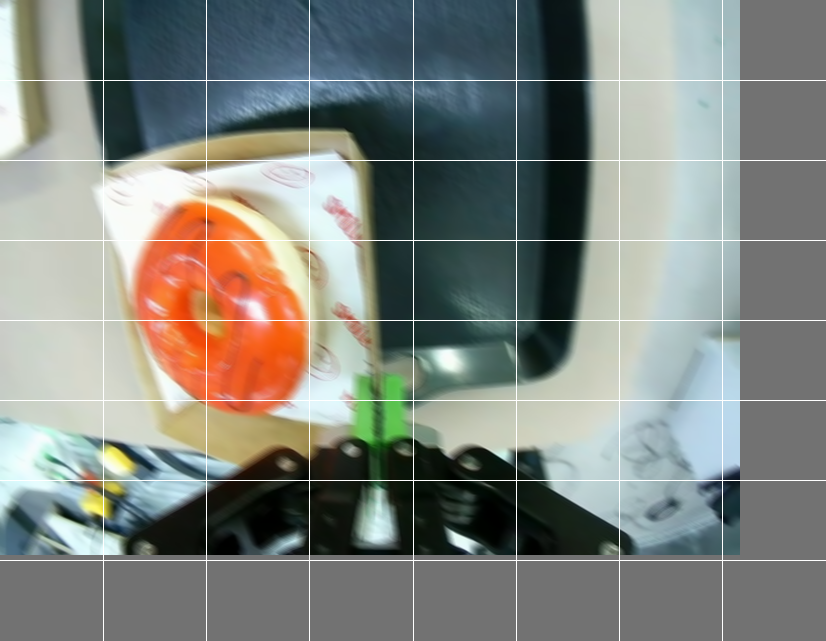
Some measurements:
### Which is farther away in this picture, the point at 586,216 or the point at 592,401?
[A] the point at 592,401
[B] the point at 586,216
A

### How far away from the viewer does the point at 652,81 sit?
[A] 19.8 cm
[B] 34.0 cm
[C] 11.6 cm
A

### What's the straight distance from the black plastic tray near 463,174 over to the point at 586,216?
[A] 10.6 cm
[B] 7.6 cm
B

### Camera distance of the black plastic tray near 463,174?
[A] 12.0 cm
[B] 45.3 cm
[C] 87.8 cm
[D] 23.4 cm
D

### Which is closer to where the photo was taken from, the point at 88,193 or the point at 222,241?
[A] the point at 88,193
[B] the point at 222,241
B

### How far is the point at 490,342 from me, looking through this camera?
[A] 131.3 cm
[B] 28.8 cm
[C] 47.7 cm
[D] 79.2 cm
B

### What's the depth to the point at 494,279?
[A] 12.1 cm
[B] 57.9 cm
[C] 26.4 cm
C

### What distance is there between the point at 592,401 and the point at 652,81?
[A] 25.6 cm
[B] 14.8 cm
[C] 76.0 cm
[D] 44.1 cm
A

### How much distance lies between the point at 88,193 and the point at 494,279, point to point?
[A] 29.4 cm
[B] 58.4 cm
A

